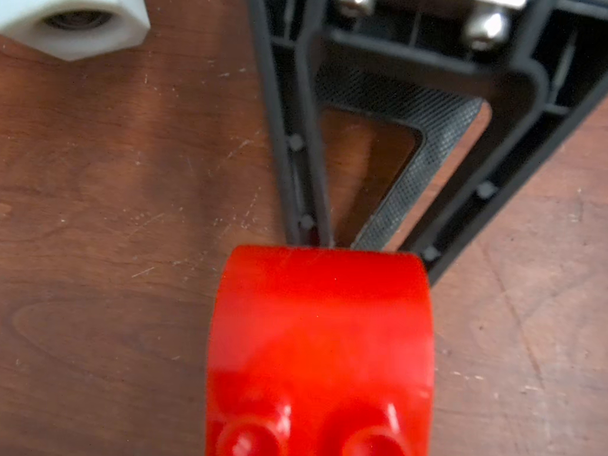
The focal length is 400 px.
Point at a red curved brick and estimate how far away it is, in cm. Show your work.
Location: (315, 392)
Opposite edges: (206, 423), (430, 432)
Size in pixels = √((430 − 206)² + (432 − 423)²) = 224 px
Real size ≈ 3.7 cm
Distance from the camera = focal length × real size / size in pixels = 400 × 3.7 / 224 = 6.6 cm
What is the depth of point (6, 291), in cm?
17.7
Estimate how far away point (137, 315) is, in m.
0.169
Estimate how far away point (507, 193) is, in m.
0.091
